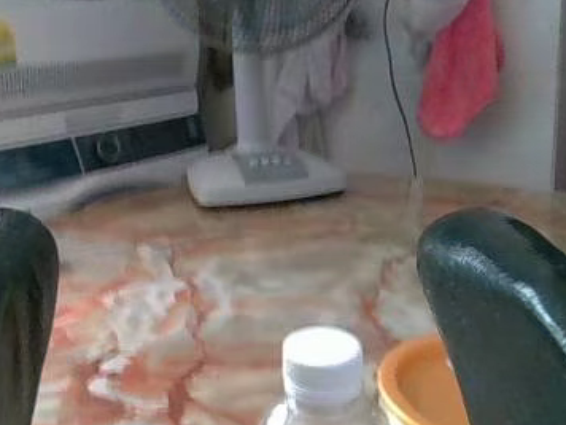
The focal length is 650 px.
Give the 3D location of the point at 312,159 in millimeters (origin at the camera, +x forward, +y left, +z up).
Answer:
(1054, -44, 84)

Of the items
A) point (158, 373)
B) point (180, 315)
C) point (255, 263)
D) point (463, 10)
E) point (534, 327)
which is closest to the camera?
point (534, 327)

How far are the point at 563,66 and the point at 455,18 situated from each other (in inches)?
7.19

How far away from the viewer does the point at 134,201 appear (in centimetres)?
104.6

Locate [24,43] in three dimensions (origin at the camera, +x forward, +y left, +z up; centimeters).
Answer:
(108.1, 44.7, 29.3)

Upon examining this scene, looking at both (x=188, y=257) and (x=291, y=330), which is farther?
(x=188, y=257)

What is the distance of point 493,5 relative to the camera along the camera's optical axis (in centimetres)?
108.0

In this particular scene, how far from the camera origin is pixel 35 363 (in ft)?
0.283

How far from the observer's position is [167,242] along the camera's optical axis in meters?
0.812

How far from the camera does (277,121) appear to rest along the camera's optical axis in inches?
49.97

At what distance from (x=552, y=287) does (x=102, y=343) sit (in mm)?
512

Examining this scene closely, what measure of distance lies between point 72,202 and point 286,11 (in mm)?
546

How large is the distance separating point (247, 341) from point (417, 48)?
2.520 feet

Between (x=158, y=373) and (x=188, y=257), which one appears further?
(x=188, y=257)

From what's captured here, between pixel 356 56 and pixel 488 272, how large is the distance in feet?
3.959

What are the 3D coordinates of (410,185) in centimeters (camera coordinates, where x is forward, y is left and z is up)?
(108.6, -20.3, 4.4)

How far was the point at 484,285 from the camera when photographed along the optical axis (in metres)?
0.088

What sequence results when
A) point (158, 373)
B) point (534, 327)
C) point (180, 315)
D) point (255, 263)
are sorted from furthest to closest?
1. point (255, 263)
2. point (180, 315)
3. point (158, 373)
4. point (534, 327)

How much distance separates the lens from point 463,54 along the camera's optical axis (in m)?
1.089

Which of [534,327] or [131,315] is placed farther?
[131,315]

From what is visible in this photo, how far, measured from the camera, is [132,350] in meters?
0.532

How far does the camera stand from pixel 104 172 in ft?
4.029

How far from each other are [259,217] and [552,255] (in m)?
0.836
